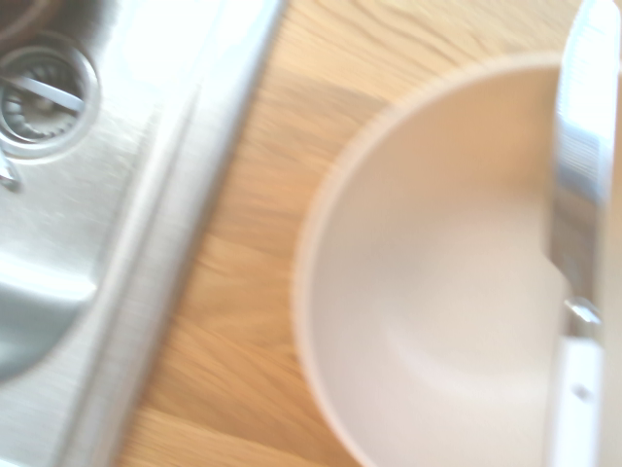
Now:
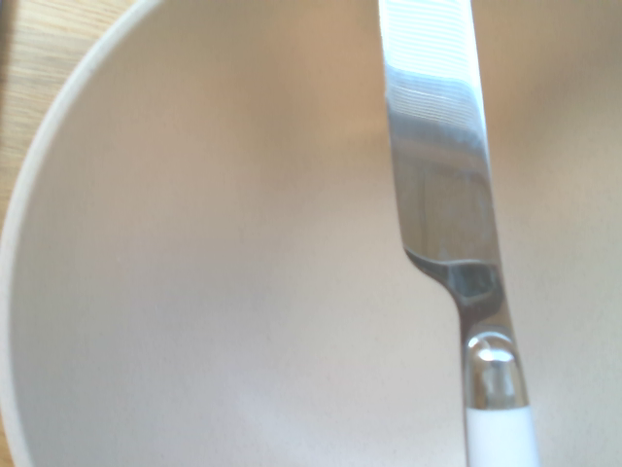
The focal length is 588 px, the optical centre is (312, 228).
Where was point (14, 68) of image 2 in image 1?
[262, 90]
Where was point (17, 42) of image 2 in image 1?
[270, 75]
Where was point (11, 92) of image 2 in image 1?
[257, 107]
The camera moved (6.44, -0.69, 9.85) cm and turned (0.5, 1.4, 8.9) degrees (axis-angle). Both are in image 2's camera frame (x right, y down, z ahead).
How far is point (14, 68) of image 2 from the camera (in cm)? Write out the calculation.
Same point in image 1: (262, 90)
Lens distortion: small
Corrected for the turn = (262, 90) rotated by (-0.5, -1.4, -8.9) degrees = (227, 106)
Shift in x = 227 - 14 = 213 px
Pixels from centre = 227 - 312 = -85 px
Depth = (focal length * move right - pixels from centre * move ahead) / shift = (588 * 6.44 - (-85) * 9.85) / 213 = (3786.72 - (-837.25)) / 213 = 4623.97 / 213 = 21.7 cm
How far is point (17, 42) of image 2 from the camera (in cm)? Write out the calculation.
Same point in image 1: (270, 75)
Lens distortion: small
Corrected for the turn = (270, 75) rotated by (-0.5, -1.4, -8.9) degrees = (233, 90)
Shift in x = 233 - 17 = 216 px
Pixels from centre = 233 - 312 = -79 px
Depth = (focal length * move right - pixels from centre * move ahead) / shift = (588 * 6.44 - (-79) * 9.85) / 216 = (3786.72 - (-778.15)) / 216 = 4564.87 / 216 = 21.1 cm
